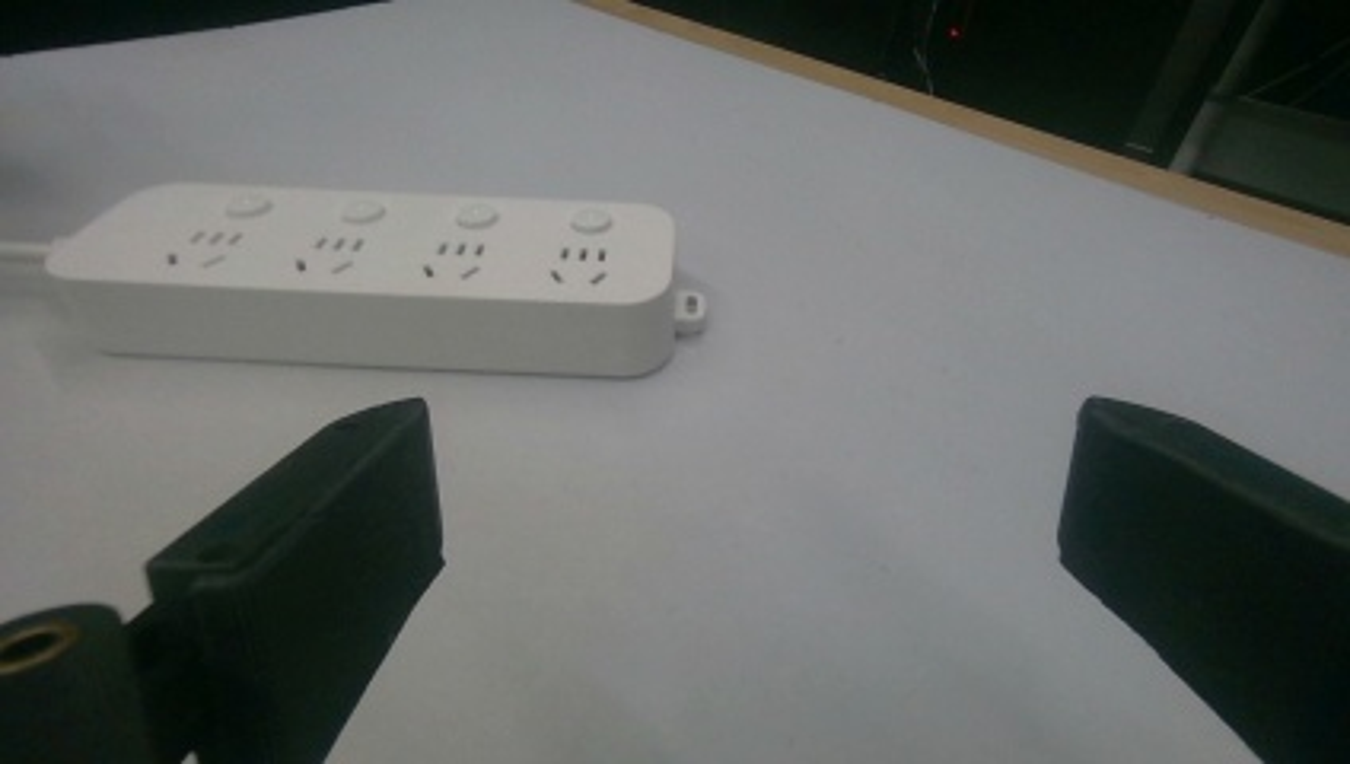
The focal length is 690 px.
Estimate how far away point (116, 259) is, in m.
0.223
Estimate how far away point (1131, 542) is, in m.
0.078
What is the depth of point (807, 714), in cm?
15.7
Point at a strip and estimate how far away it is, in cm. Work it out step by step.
Pixel: (383, 278)
Opposite edges: (42, 264), (672, 292)
Apparent span = √((672 − 42)² + (292 − 264)²) = 631 px
Real span ≈ 20.1 cm
Depth = focal length × real span ÷ apparent span = 690 × 20.1 ÷ 631 = 22.0 cm
